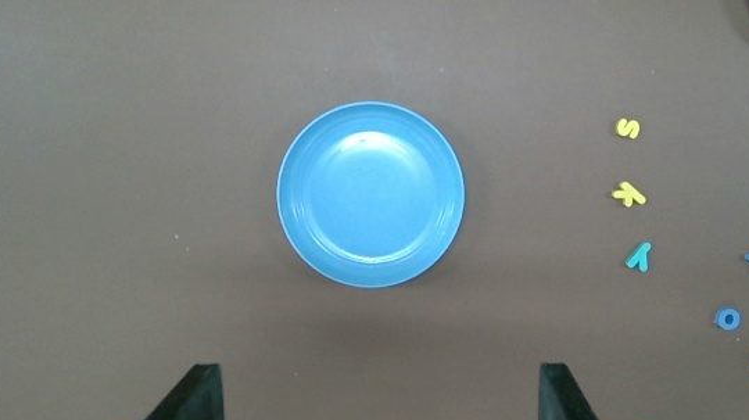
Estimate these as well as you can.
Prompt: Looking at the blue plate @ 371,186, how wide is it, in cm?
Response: About 19.6 centimetres.

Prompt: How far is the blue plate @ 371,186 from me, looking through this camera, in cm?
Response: Its depth is about 58.6 centimetres.

